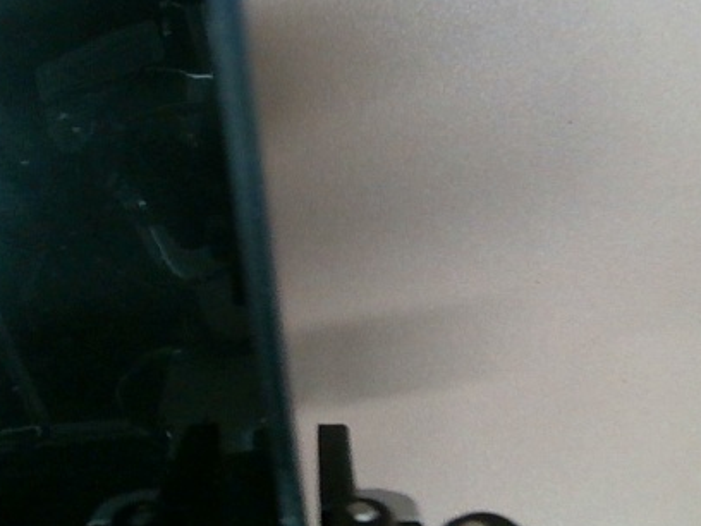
Depth reading at the spot at pixel column 268, row 124?
(a) 17.7 centimeters (b) 41.6 centimeters (c) 63.8 centimeters (d) 27.2 centimeters
-> a
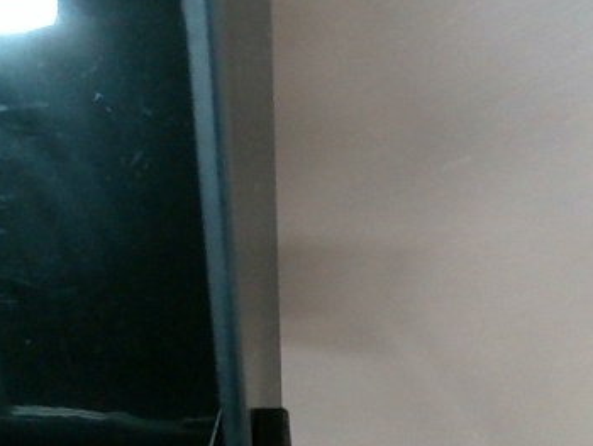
Depth reading at the spot at pixel column 251, row 356?
(a) 19.1 centimeters (b) 11.4 centimeters
-> b
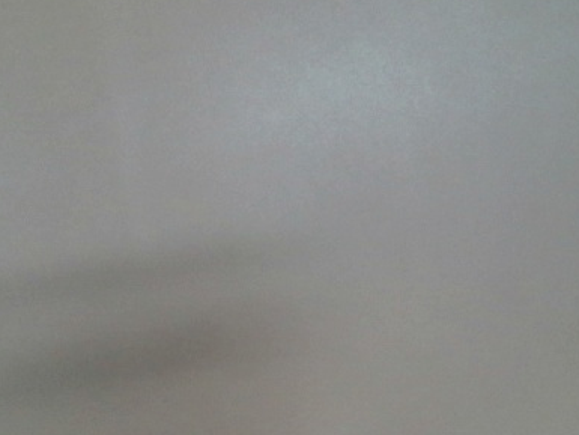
Depth reading at the spot at pixel column 226, row 152?
(a) 35.8 centimeters (b) 60.5 centimeters
-> b
